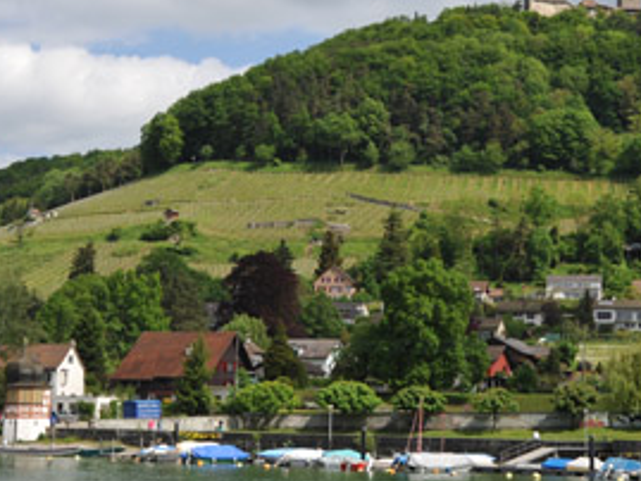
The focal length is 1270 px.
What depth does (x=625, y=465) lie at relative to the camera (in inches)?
2924

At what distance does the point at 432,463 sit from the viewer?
79791mm

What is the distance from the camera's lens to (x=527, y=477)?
77515 mm

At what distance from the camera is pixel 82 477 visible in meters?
75.4

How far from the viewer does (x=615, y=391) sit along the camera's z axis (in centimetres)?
7956
